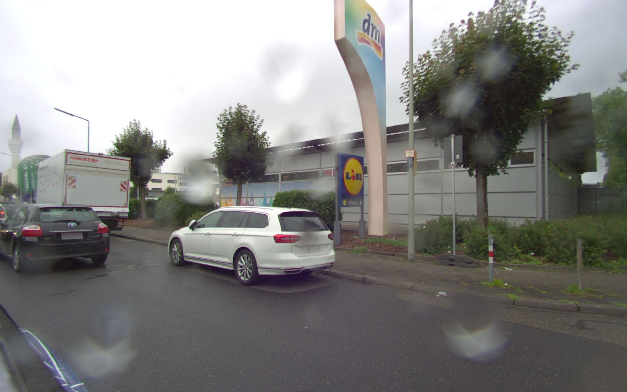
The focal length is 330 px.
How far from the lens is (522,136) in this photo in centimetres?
876

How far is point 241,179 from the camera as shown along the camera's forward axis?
17.2 metres

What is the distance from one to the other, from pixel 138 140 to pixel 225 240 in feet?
70.1

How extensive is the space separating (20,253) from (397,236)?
11.0m

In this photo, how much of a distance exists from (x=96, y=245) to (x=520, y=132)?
1098 cm

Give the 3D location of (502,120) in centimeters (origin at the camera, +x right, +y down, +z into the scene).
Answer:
(521, -195, 878)

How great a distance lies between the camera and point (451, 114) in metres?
8.37

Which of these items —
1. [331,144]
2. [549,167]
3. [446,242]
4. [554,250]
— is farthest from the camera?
[331,144]

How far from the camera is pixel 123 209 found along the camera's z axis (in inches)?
599

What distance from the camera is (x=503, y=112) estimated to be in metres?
8.38

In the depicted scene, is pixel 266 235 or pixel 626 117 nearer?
pixel 266 235

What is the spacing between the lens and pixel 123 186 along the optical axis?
600 inches

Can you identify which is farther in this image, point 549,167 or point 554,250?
point 549,167

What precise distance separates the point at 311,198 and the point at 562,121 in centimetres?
1177

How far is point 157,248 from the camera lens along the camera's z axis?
38.4 feet

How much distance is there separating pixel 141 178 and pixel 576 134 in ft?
90.9

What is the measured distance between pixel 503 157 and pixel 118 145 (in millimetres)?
24218

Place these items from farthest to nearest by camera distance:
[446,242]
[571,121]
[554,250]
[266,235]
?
1. [571,121]
2. [446,242]
3. [554,250]
4. [266,235]

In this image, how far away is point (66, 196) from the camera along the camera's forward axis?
44.5 feet

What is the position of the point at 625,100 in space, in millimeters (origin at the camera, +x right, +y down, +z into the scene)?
(21884, -6316, 22504)

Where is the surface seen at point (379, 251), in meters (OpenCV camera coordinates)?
(2.03, 1.57, 9.34)

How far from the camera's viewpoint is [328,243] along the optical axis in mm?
6318
